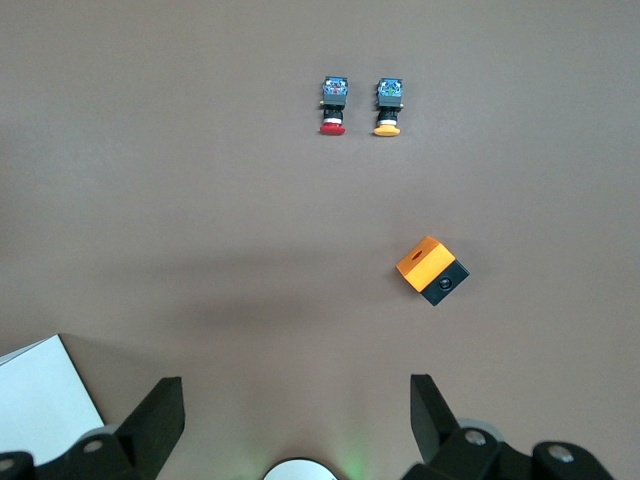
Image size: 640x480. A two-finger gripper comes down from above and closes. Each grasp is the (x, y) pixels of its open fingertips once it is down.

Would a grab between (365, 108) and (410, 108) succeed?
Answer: Yes

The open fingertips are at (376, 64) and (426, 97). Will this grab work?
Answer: No

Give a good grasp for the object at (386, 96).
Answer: [[368, 107], [406, 110]]

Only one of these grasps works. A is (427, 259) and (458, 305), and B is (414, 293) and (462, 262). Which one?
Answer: B

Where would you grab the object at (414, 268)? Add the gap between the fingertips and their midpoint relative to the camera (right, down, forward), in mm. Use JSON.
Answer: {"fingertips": [[415, 294], [448, 245]], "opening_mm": 90, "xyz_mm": [166, 43, 587]}

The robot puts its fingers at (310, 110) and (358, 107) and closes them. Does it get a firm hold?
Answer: Yes

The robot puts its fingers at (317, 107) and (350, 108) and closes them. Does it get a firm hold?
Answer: Yes

